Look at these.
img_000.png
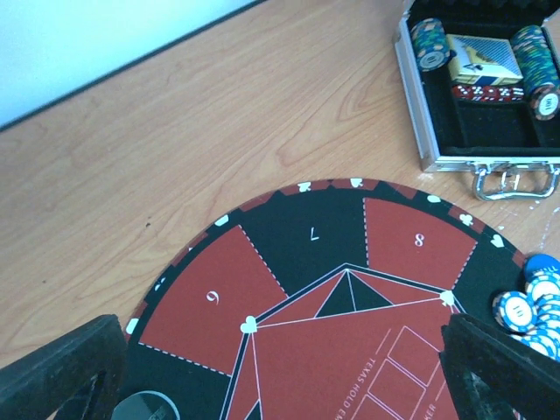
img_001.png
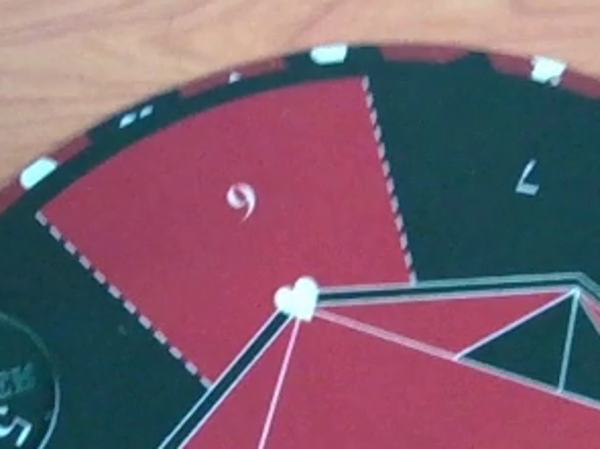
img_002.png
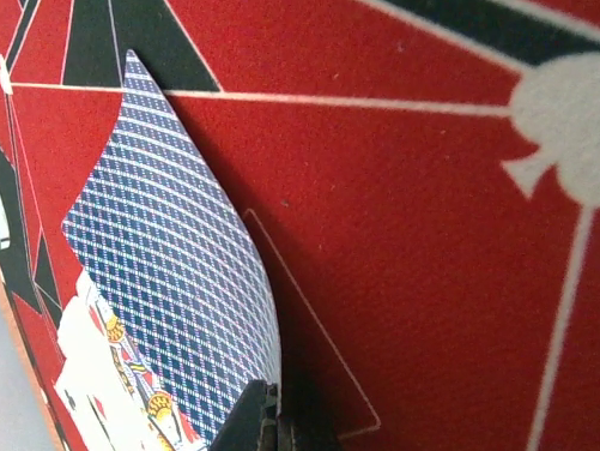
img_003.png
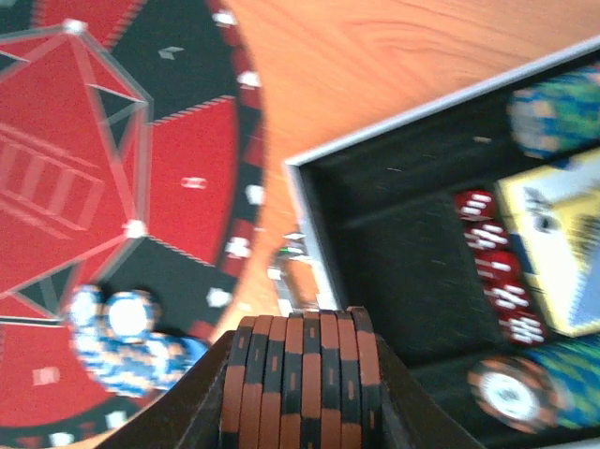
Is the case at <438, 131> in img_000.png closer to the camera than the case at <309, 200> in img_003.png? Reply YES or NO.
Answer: NO.
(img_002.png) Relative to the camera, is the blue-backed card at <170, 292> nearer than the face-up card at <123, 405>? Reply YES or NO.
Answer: YES.
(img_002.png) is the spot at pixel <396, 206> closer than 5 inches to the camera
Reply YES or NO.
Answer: YES.
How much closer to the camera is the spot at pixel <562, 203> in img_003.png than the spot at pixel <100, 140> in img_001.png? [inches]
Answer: 3.8 inches.
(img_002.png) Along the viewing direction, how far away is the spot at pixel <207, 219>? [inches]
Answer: 3.8 inches.
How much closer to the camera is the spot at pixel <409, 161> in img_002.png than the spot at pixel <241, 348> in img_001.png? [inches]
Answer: 8.6 inches.
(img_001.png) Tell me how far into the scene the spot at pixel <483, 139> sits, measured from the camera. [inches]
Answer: 13.2 inches.
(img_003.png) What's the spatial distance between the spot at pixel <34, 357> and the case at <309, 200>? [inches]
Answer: 11.3 inches.
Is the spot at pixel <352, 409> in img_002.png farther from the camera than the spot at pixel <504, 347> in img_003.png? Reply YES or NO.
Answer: NO.
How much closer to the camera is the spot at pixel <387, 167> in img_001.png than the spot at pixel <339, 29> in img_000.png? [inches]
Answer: 5.5 inches.
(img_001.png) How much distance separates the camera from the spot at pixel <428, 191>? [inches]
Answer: 12.6 inches.
